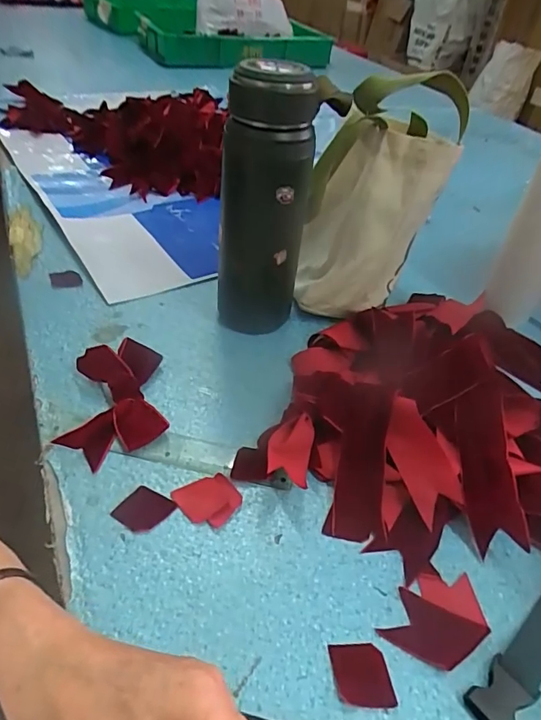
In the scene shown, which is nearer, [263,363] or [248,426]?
[248,426]

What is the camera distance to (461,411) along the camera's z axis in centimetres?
41.1

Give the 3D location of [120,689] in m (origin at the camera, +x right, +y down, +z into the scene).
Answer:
(-0.059, 0.129, 0.190)

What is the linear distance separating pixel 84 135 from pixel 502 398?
863 millimetres

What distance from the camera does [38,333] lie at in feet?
1.62

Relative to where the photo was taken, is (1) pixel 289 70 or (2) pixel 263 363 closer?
(1) pixel 289 70

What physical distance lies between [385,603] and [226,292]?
1.088 feet

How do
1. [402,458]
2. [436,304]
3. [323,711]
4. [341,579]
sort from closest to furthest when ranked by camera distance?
[323,711] → [341,579] → [402,458] → [436,304]

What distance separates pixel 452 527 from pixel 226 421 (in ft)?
0.67

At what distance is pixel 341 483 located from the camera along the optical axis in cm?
38.3

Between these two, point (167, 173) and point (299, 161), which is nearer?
point (299, 161)

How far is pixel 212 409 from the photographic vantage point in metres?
0.45

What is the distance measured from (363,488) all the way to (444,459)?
0.07m

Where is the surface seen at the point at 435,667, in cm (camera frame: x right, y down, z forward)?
(10.2, 19.0, 30.0)

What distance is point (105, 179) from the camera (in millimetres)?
772

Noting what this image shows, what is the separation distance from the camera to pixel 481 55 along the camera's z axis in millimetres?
2343

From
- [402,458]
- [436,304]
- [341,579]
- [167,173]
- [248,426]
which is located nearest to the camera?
[341,579]

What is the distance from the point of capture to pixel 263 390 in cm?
46.5

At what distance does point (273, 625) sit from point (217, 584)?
4.5 centimetres

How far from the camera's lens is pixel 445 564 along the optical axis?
0.35 meters

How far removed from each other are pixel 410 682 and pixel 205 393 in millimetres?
274

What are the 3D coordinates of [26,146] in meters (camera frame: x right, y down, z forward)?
(-0.426, -0.373, 0.849)

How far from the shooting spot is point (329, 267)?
21.31 inches
